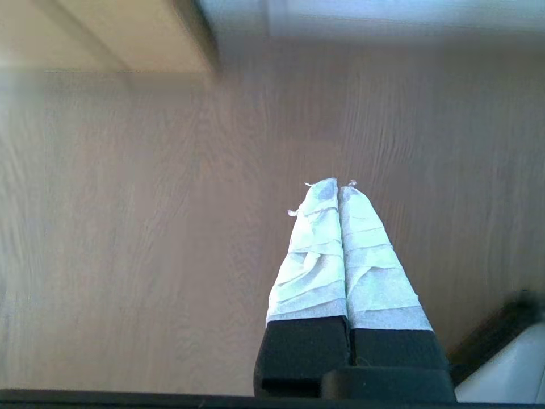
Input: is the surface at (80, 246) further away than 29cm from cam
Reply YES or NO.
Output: YES.
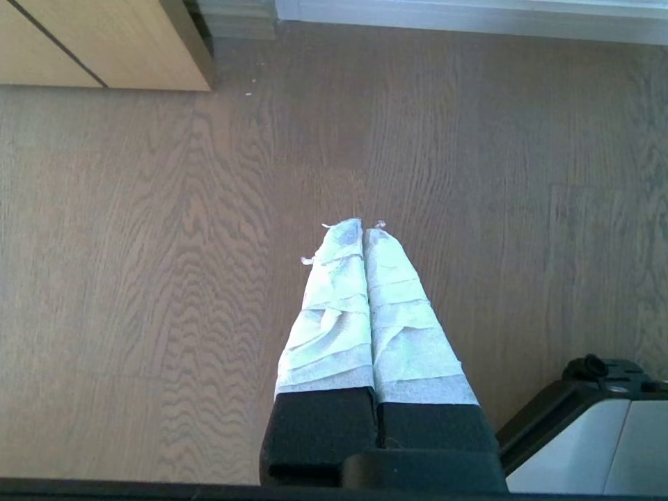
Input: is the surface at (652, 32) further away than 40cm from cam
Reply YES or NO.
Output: YES.
